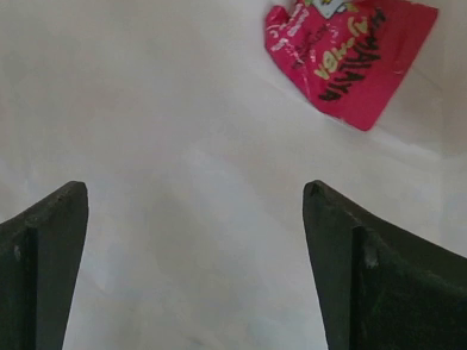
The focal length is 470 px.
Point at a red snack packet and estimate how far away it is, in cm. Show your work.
Location: (348, 52)
Edge pixels: (295, 5), (403, 76)
Span in pixels = sqrt((403 - 295)^2 + (76 - 5)^2) = 129 px
Physical span ≈ 7.7 cm
Depth = focal length * physical span / span in pixels = 470 * 7.7 / 129 = 28.1 cm
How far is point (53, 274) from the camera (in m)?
0.115
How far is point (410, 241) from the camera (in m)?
0.096
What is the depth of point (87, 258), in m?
0.238
